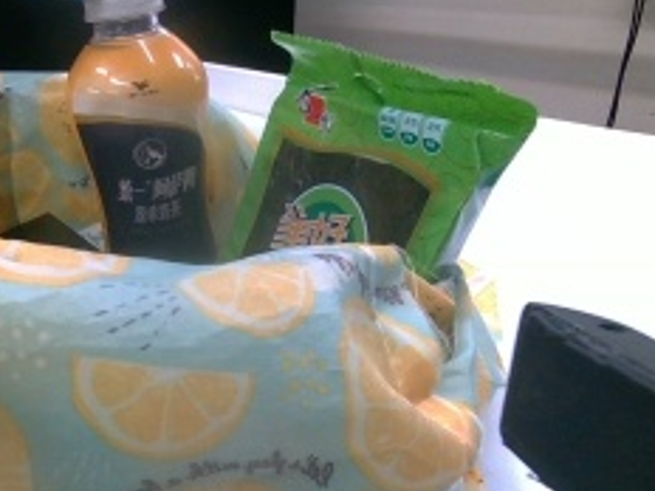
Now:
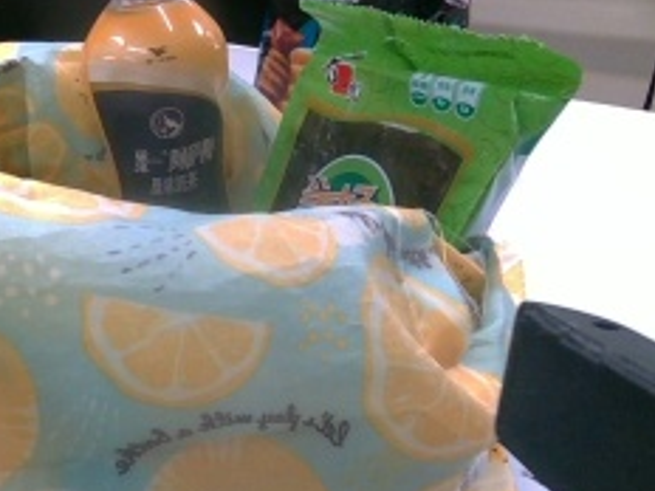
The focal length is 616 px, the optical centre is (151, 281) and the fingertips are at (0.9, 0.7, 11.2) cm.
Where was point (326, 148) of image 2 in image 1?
[301, 176]
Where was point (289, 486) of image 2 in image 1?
out of view
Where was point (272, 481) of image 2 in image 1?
out of view
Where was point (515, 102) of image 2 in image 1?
[477, 140]
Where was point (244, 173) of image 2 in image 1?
[225, 198]
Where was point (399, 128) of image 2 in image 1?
[371, 159]
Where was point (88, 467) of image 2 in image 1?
out of view
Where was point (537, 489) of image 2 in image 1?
out of view
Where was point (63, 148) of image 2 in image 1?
[47, 175]
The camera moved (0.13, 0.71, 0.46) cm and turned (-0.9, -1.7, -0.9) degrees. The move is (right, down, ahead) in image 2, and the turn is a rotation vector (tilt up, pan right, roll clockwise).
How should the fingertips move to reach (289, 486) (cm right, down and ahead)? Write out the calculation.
Match in image 1: out of view, so can't triangulate
Estimated depth ≈ 11.8 cm
Right of the camera = (x - centre x) · depth / focal length = (289 - 151) · 11.8 / 616 = 2.6 cm
Down from the camera = (y - centre y) · depth / focal length = (486 - 281) · 11.8 / 616 = 3.9 cm
Offset = (right, down, depth) - fingertips = (2.6, 3.9, 11.8) - (0.9, 0.7, 11.2) = (1.7, 3.2, 0.6) cm
Would closing now pinch that exact spot? no
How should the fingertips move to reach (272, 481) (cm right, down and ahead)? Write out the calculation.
Match in image 1: out of view, so can't triangulate
Estimated depth ≈ 11.7 cm
Right of the camera = (x - centre x) · depth / focal length = (272 - 151) · 11.7 / 616 = 2.3 cm
Down from the camera = (y - centre y) · depth / focal length = (481 - 281) · 11.7 / 616 = 3.8 cm
Offset = (right, down, depth) - fingertips = (2.3, 3.8, 11.7) - (0.9, 0.7, 11.2) = (1.4, 3.1, 0.5) cm
Would closing now pinch that exact spot? no
